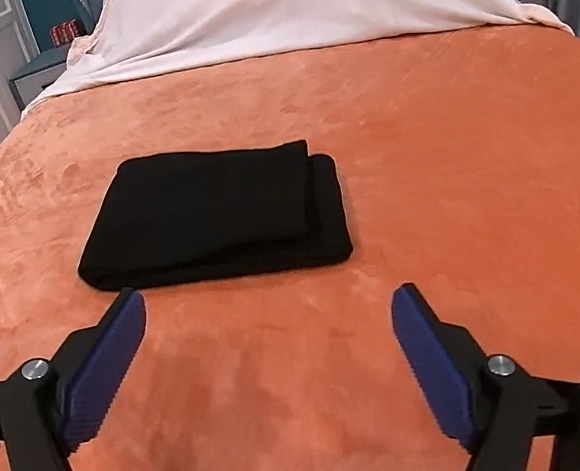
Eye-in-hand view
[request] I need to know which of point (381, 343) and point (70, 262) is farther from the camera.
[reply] It's point (70, 262).
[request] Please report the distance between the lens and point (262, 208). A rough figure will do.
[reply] Maybe 41 cm.
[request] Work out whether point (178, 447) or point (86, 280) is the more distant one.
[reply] Looks like point (86, 280).
